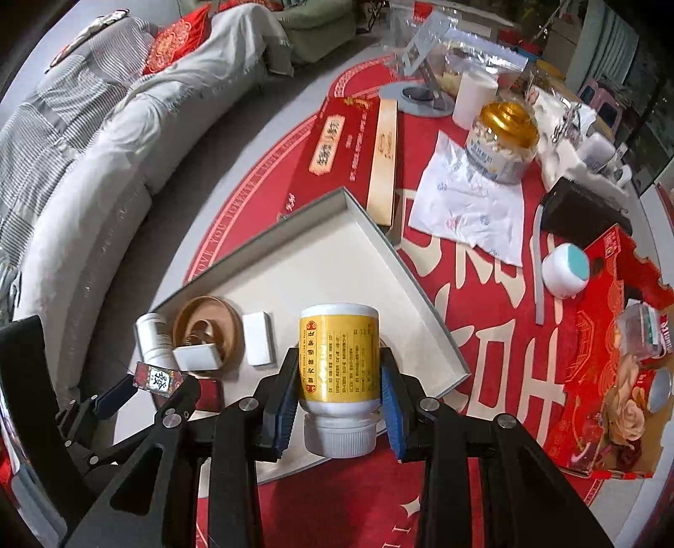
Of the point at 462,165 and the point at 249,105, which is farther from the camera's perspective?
the point at 249,105

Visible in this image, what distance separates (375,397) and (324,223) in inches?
8.24

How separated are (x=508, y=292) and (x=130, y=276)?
1.173 metres

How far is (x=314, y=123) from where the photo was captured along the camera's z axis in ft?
1.101

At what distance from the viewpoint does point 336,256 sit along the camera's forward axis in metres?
0.258

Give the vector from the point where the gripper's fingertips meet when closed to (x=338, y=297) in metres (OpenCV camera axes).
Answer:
(-0.002, -0.028, 0.116)

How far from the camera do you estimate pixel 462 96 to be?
0.989ft

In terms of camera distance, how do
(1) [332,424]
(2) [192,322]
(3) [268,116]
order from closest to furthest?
(1) [332,424] < (2) [192,322] < (3) [268,116]

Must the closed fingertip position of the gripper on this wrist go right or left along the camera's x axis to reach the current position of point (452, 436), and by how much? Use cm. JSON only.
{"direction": "right", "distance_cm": 3.0}

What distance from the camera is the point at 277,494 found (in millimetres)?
198

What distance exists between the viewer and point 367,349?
98 mm

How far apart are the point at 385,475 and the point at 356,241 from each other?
23.6 cm

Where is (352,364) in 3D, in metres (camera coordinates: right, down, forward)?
(0.005, 0.028, 0.094)

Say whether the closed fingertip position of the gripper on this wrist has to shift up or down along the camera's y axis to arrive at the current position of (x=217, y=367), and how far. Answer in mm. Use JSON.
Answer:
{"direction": "down", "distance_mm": 36}

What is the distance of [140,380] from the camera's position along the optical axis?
0.160m

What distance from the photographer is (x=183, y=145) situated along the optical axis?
0.761m

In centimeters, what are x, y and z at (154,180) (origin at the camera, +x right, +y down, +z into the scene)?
(-66.4, -38.7, 69.6)

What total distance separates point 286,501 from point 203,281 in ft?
0.805

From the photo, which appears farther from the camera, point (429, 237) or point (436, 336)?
point (429, 237)

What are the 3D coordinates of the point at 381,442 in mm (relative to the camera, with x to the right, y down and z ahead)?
(40, 145, 213)

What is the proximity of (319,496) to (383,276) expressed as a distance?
0.232m

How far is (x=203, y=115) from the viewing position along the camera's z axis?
77.0 centimetres

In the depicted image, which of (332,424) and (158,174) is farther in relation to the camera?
(158,174)

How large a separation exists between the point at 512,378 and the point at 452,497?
24.6cm

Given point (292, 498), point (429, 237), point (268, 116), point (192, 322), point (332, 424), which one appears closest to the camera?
point (332, 424)

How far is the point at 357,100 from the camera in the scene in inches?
13.88

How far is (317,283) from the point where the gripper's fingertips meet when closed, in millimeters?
131
